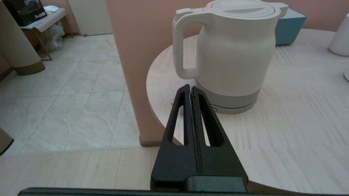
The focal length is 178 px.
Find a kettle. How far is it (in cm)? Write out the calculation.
Position in the image: (231, 52)
Edge pixels: (172, 33), (269, 64)
Apparent size = sqrt((269 - 172)**2 + (64 - 33)**2) = 102 px
Physical size ~ 17.4 cm
Distance = focal length * physical size / apparent size = 178 * 17.4 / 102 = 30.4 cm
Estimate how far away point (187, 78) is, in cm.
35.1
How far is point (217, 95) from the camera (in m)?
0.342
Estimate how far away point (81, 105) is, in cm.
156.5
